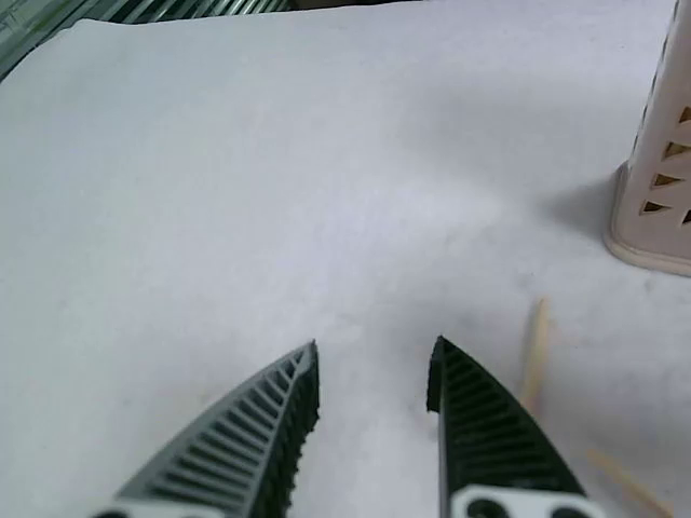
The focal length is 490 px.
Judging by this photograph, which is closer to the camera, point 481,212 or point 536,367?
point 536,367

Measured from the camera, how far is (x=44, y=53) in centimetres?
50.1

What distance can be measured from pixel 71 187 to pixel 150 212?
0.079 metres

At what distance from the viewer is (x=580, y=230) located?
23.7 cm

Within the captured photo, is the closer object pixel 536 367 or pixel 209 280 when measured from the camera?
pixel 536 367

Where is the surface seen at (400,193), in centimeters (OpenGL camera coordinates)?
(3.1, 3.8, -27.8)

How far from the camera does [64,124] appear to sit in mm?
402

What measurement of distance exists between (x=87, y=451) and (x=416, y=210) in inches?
7.75

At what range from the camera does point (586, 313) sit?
0.210 meters

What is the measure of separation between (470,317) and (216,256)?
14.3 centimetres

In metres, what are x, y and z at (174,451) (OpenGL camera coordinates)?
(-0.031, -0.035, -0.090)

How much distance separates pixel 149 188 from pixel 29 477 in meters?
0.182

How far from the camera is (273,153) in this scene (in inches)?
12.74

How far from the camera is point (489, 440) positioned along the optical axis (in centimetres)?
9.2

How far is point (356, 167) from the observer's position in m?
0.298

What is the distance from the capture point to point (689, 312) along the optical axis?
200 millimetres

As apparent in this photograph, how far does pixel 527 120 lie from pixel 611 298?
129mm

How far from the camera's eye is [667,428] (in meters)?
0.176

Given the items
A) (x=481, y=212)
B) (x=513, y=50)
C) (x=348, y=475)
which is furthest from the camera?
(x=513, y=50)

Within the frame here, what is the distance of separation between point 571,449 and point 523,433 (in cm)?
10.4

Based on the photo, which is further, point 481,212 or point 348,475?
point 481,212

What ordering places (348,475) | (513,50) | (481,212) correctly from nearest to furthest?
1. (348,475)
2. (481,212)
3. (513,50)

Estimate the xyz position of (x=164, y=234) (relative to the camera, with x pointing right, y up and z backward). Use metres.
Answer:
(-0.109, 0.015, -0.296)
